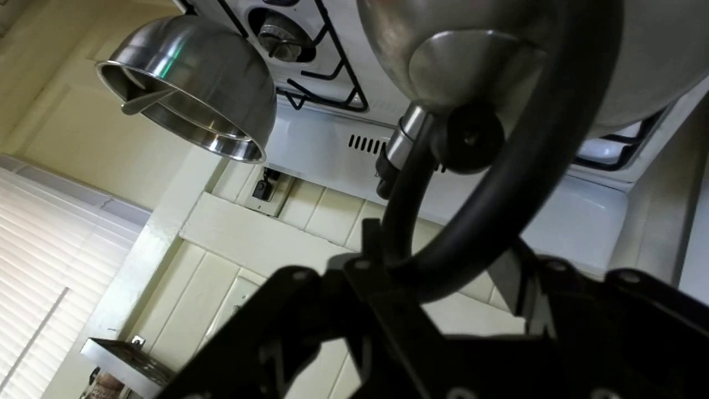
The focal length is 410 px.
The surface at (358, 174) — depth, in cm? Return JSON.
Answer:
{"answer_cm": 61.9}
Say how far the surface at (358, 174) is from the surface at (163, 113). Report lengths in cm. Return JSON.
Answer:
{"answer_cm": 29.0}
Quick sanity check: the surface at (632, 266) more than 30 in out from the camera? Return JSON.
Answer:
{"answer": false}
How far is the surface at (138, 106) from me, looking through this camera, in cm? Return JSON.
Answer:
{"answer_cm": 54.0}
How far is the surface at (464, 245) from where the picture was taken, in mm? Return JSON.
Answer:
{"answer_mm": 113}
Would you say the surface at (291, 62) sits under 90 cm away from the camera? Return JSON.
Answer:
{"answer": true}
